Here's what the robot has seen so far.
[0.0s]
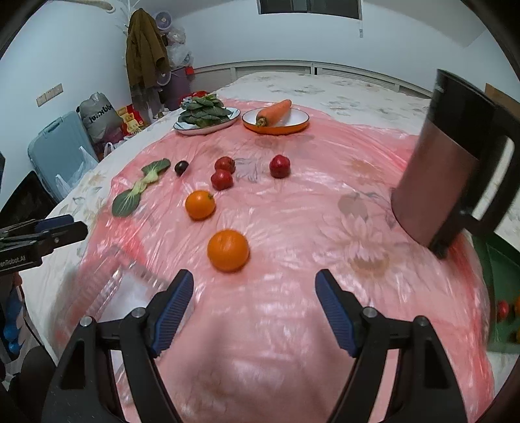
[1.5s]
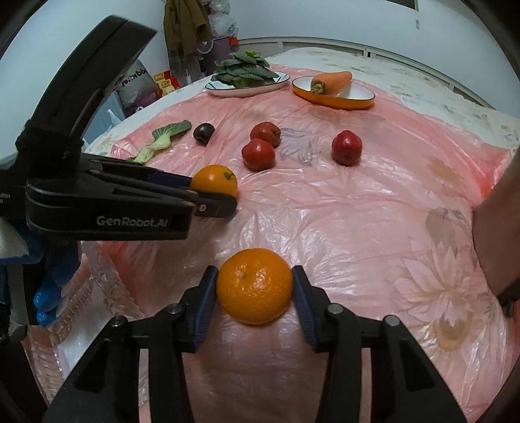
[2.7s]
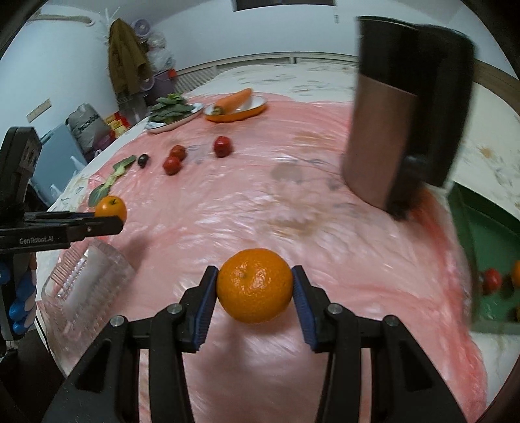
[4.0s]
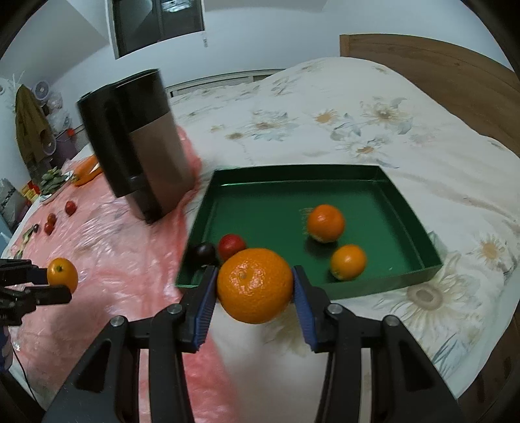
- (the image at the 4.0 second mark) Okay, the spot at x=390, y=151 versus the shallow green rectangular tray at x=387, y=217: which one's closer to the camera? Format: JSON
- {"result": "shallow green rectangular tray at x=387, y=217"}
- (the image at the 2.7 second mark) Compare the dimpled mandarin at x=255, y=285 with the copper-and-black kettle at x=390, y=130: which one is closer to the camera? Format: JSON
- {"result": "dimpled mandarin"}
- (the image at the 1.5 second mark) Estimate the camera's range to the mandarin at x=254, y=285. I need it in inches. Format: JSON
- {"result_in": 3.9}
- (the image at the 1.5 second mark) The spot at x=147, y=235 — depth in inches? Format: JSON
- {"result_in": 3.0}
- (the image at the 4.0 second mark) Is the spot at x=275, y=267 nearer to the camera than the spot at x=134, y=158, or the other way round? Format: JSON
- {"result": "spot at x=275, y=267"}
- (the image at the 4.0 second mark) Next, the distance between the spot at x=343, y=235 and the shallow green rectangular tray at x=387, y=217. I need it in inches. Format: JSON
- {"result_in": 3.6}
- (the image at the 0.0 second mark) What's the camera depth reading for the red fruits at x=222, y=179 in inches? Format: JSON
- {"result_in": 11.7}
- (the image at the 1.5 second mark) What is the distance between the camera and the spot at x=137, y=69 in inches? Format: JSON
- {"result_in": 36.5}
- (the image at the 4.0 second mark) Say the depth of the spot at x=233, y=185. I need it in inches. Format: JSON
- {"result_in": 13.5}
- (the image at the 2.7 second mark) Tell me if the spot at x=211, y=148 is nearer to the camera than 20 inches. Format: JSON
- {"result": true}
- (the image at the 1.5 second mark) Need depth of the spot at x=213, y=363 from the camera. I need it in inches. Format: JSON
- {"result_in": 3.7}
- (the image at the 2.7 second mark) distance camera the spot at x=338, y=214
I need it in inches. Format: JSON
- {"result_in": 8.4}
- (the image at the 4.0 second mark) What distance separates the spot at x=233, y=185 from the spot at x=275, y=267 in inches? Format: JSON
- {"result_in": 10.1}
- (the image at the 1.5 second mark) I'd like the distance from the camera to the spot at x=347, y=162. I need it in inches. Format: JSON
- {"result_in": 7.2}
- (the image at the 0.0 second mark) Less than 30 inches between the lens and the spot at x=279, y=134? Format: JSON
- {"result": true}
